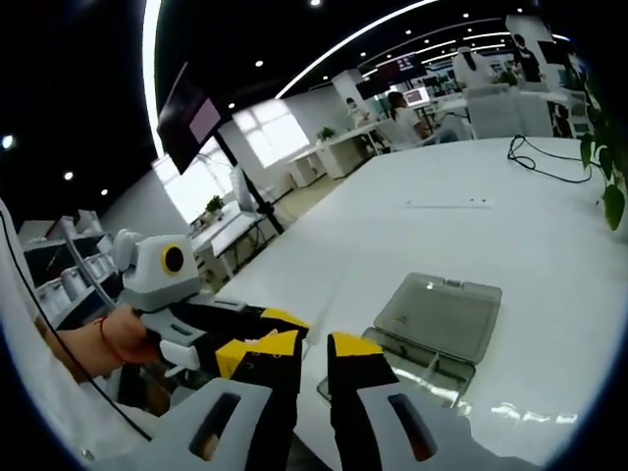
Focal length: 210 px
[request] what depth is the point at [304, 171] at
Answer in centimeters.
[reply] 470.2
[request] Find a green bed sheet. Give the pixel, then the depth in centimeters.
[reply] no green bed sheet in this image
